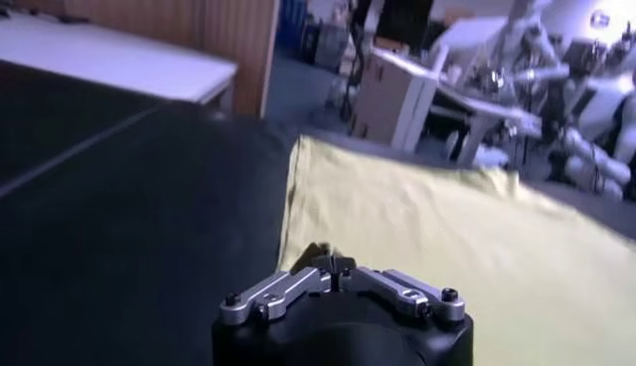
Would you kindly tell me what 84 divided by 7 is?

84 divided by 7 is 12.

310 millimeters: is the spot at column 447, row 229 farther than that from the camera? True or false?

true

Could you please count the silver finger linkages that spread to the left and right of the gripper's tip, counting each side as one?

Two, one on each side

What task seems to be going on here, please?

Possibly handling or folding fabric

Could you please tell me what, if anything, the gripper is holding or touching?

The gripper's closed fingertips are by the edge of the pale yellow fabric, but it isn't clear whether they are touching or holding it.

